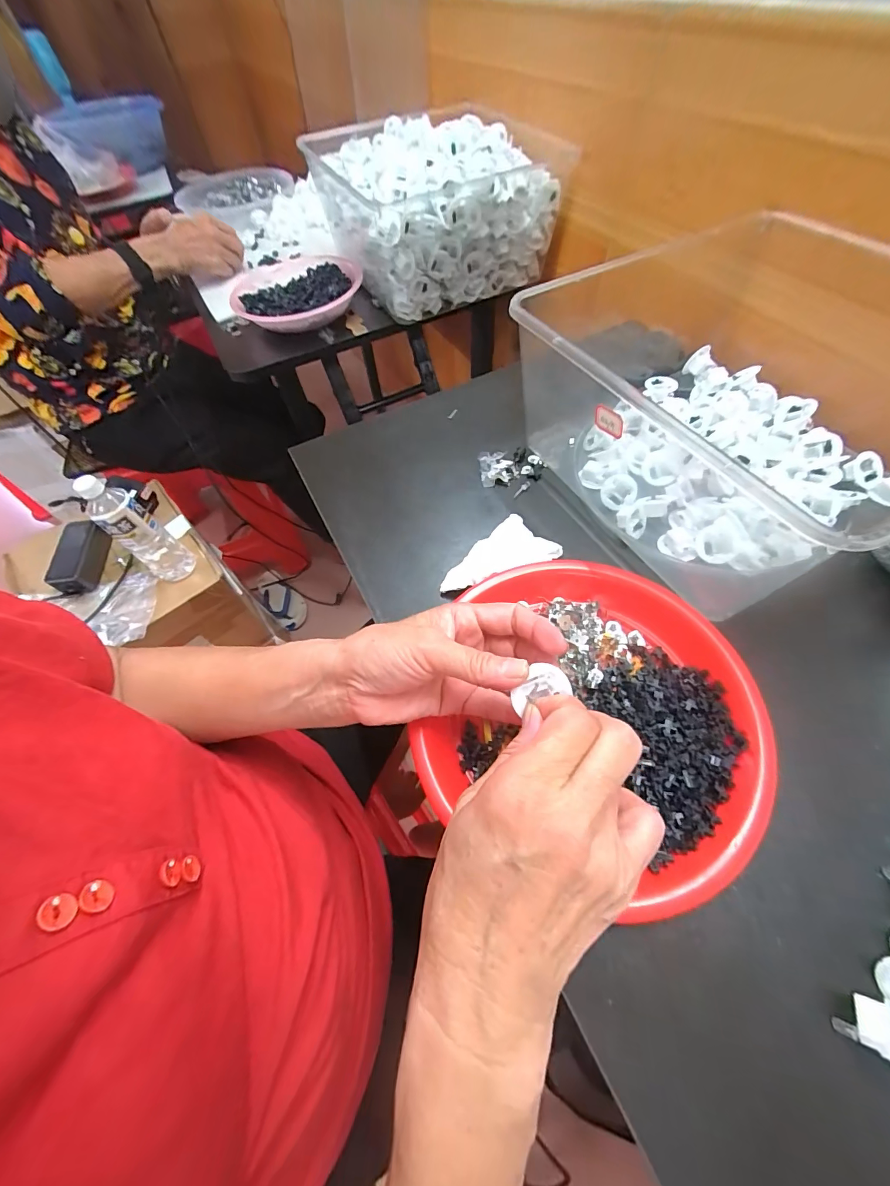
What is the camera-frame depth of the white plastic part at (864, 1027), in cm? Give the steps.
Opposite edges: (832, 1021), (889, 1056)
True size parallel to the image plane ≈ 3.4 cm
Apparent size = √((889 − 832)² + (1056 − 1021)²) = 67 px
Focal length ≈ 410 px
Distance from the camera = focal length × true size / apparent size = 410 × 3.4 / 67 = 20.8 cm
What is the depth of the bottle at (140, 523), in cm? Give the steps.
Opposite edges: (78, 477), (190, 575)
True size parallel to the image plane ≈ 23.4 cm
Apparent size = √((190 − 78)² + (575 − 477)²) = 149 px
Distance from the camera = focal length × true size / apparent size = 410 × 23.4 / 149 = 64.4 cm
